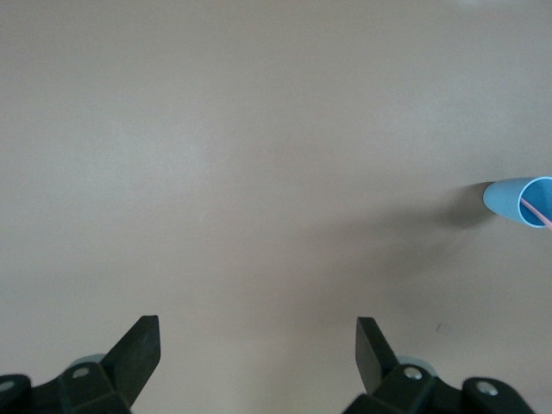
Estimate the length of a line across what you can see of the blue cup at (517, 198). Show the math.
Actual span ≈ 6.9 cm
Edges: (517, 178), (517, 221)
Span in pixels = 221 − 178 = 43 px
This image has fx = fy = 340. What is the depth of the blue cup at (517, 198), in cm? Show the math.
Distance from the camera = focal length × actual span / span in pixels = 340 × 6.9 / 43 = 54.6 cm
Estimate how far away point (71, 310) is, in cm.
61.1
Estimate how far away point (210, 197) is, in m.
0.59
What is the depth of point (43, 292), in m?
0.61
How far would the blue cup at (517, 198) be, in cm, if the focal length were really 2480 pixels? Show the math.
Distance from the camera = focal length × actual span / span in pixels = 2480 × 6.9 / 43 = 398.0 cm
